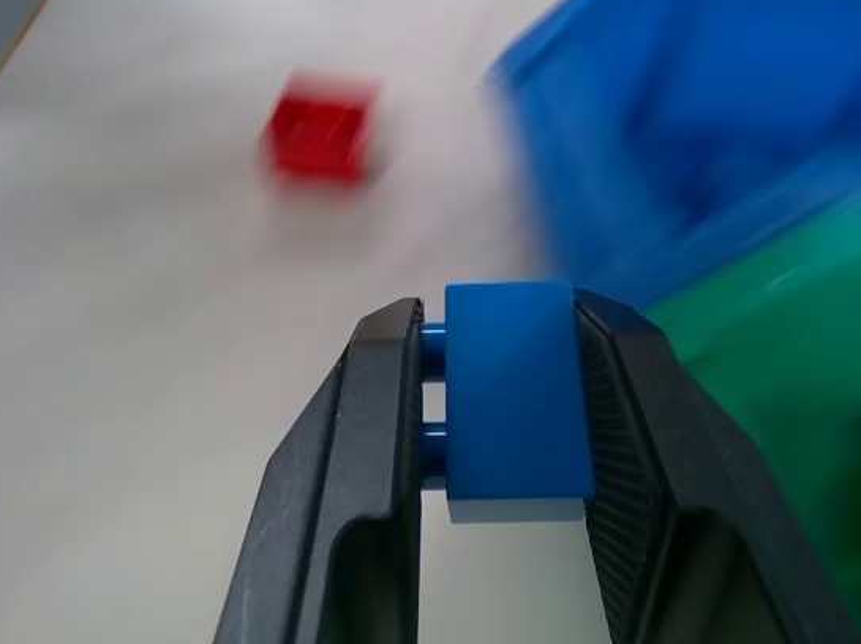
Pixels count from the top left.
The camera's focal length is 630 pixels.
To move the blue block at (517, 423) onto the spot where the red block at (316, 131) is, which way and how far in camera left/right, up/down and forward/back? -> left 5.7 centimeters; up 6.6 centimeters; forward 13.4 centimeters
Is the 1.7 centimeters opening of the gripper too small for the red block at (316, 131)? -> yes
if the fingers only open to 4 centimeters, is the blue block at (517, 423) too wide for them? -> no
